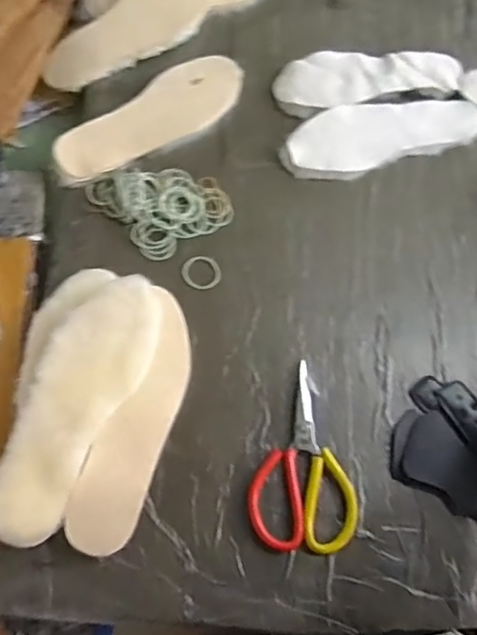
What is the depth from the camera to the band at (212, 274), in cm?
67.4
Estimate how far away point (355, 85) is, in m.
0.774
